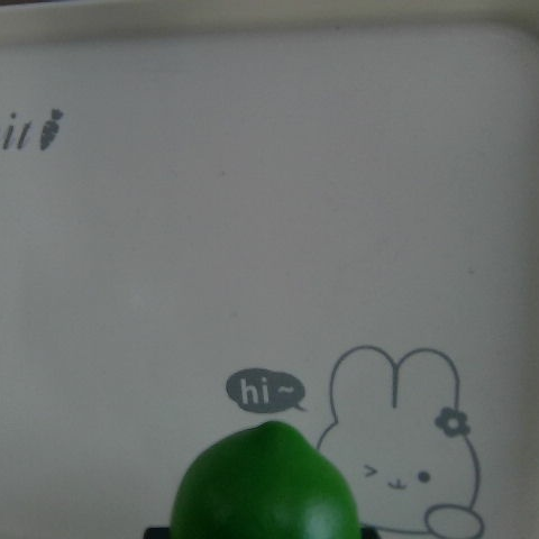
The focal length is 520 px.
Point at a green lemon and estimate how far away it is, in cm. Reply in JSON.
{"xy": [259, 485], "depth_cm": 11.5}
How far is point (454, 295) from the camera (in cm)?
17.6
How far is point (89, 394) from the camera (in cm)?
20.3
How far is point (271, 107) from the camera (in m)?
0.19
